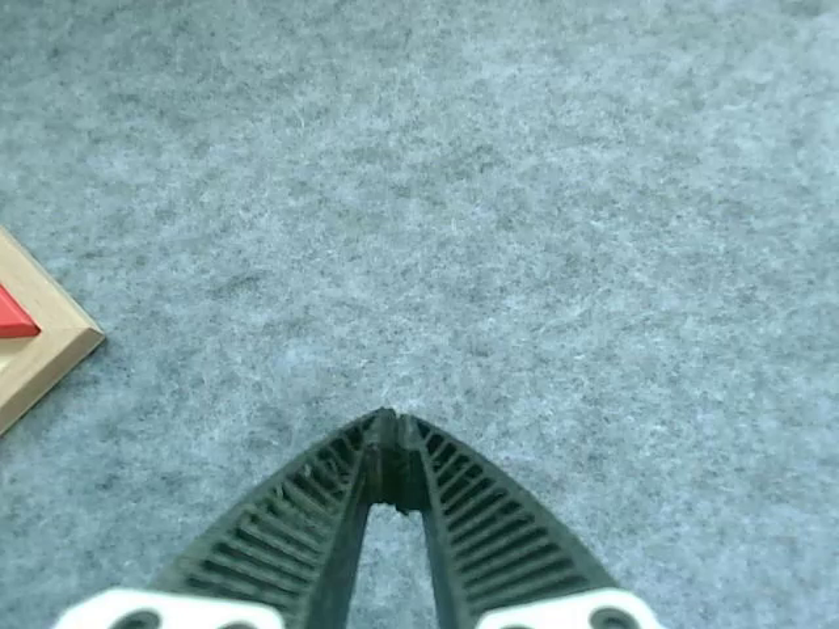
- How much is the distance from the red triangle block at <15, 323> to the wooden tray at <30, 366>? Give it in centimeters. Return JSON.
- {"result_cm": 1.4}
